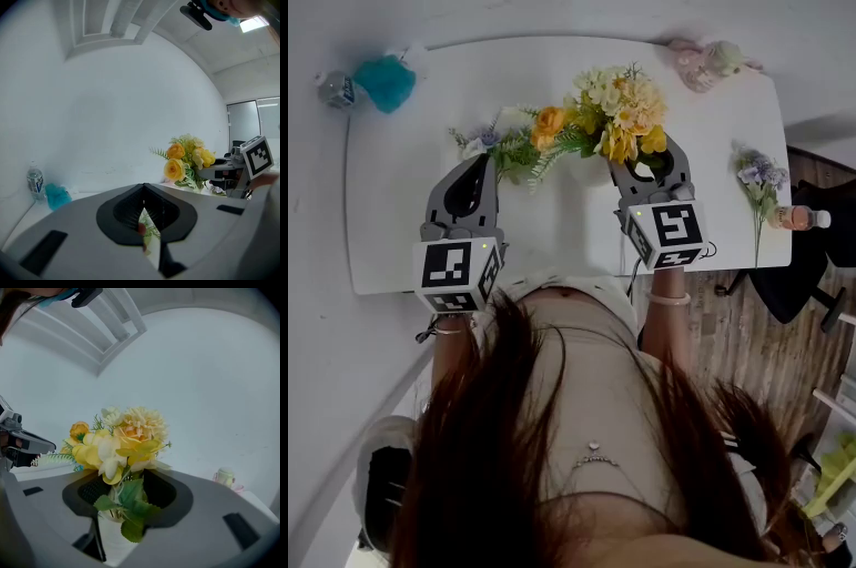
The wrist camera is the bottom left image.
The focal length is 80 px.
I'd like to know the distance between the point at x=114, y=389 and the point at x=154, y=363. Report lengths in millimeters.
Around 351 millimeters.
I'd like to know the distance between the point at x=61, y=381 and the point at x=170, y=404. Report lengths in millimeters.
Around 746 millimeters.
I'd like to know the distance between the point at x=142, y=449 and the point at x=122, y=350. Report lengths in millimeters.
Around 915 millimeters.
